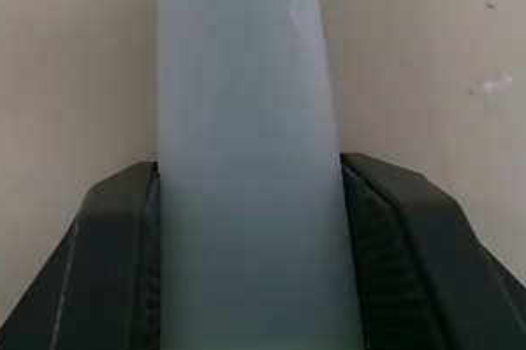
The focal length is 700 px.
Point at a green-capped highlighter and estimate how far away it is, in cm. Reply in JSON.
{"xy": [263, 342], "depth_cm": 7.7}
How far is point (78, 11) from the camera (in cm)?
12.1
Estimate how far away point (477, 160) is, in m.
0.10
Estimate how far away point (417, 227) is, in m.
0.07
